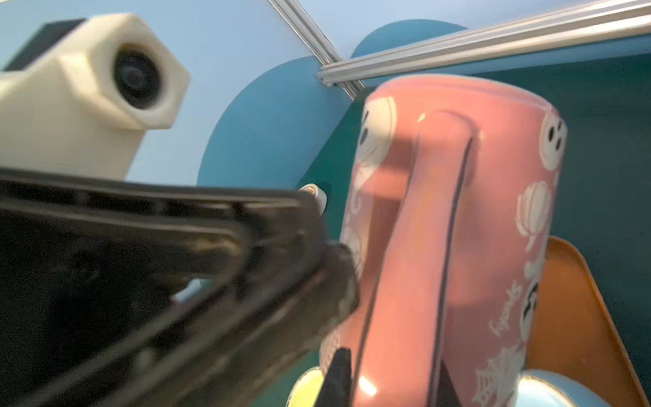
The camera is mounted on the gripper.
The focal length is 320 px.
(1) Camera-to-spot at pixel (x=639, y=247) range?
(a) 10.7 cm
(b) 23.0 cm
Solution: b
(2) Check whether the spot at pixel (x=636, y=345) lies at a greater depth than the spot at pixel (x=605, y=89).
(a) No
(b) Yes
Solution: a
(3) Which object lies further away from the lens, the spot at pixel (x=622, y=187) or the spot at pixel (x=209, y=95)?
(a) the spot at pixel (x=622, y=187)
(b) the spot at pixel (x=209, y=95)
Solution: b
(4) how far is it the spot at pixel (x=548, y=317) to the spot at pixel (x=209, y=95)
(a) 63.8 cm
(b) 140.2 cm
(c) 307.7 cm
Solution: a
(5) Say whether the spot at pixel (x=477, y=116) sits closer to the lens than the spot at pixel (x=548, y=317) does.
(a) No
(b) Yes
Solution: b
